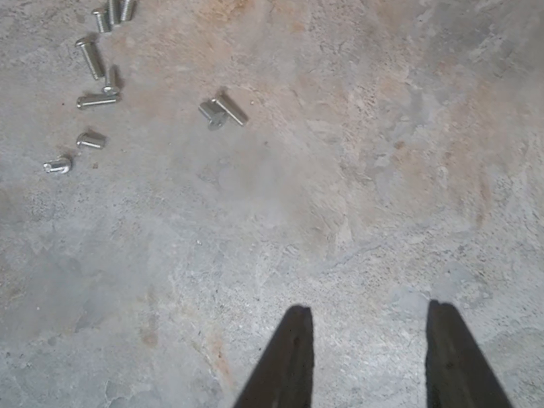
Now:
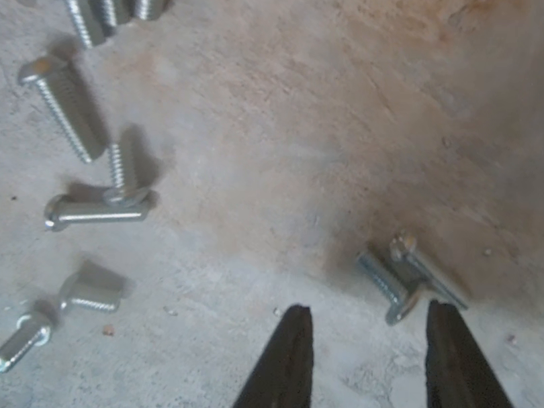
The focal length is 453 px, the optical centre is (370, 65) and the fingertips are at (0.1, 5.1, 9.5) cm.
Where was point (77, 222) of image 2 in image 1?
[89, 106]
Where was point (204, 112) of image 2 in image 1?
[144, 57]
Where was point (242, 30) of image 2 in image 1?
[158, 23]
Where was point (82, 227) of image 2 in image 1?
[90, 113]
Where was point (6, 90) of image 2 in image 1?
[67, 57]
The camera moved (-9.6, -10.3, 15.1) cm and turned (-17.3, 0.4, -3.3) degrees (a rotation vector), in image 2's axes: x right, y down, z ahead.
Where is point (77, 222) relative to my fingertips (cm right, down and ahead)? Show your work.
Match in image 1: (89, 106)
Lens distortion: small
With the camera's turn undone = (89, 106) rotated by (17.3, -0.4, 3.3) degrees = (80, -49)
Disparity in y = -49 - 222 = -271 px
Pixels from centre = -49 - 65 = -114 px
Depth = (focal length × move down - pixels from centre × move ahead) / disparity = (453 × (-10.3) - (-114) × 15.1) / (-271) = (-4665.9 - (-1721.4)) / (-271) = -2944.5 / (-271) = 10.9 cm
Right of the camera ≈ -7.0 cm
Down from the camera ≈ 3.5 cm
Offset = (right, down, depth) - fingertips = (-7.0, 3.5, 10.9) - (0.1, 5.1, 9.5) = (-7.1, -1.6, 1.4) cm
Would the fingertips close on that exact spot? no
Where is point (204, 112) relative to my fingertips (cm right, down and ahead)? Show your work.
Match in image 1: (144, 57)
Lens distortion: small
With the camera's turn undone = (144, 57) rotated by (17.3, -0.4, 3.3) degrees = (132, -100)
Disparity in y = -100 - 112 = -212 px
Pixels from centre = -100 - 65 = -165 px
Depth = (focal length × move down - pixels from centre × move ahead) / disparity = (453 × (-10.3) - (-165) × 15.1) / (-212) = (-4665.9 - (-2491.5)) / (-212) = -2174.4 / (-212) = 10.3 cm
Right of the camera = (x - centre x) × depth / focal length = (204 - 370) × 10.3 / 453 = -3.8 cm
Down from the camera = (y - centre y) × depth / focal length = (112 - 65) × 10.3 / 453 = 1.1 cm
Offset = (right, down, depth) - fingertips = (-3.8, 1.1, 10.3) - (0.1, 5.1, 9.5) = (-3.9, -4.0, 0.8) cm
Would the fingertips close on that exact spot? no
